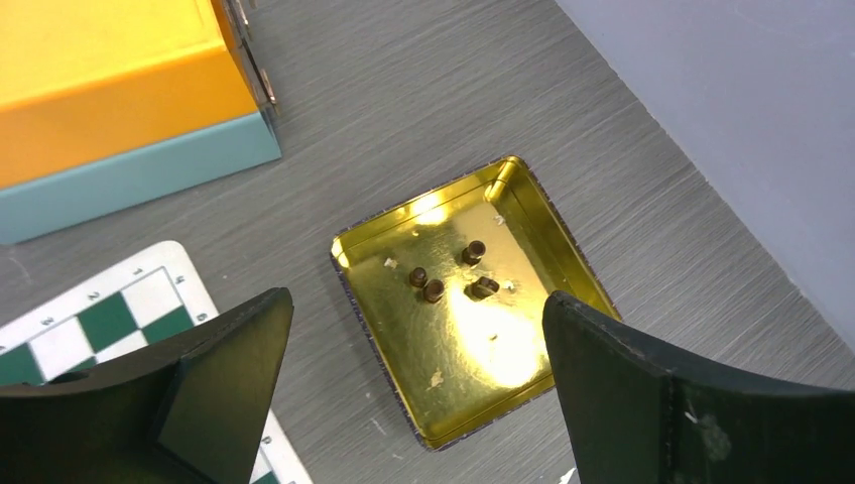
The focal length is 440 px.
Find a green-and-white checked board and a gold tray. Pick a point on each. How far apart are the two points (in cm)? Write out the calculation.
Green-and-white checked board: pixel (143, 301), depth ≈ 35.0 cm
Gold tray: pixel (458, 347), depth ≈ 35.7 cm
Gap across the image ≈ 25.8 cm
Depth gap = 35.7 − 35.0 = 0.7 cm
Distance = √(gap across the image² + depth gap²) = √(25.8² + 0.7²) = 25.8 cm
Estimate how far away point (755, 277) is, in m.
0.396
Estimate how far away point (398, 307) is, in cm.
36.2
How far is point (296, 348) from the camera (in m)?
0.350
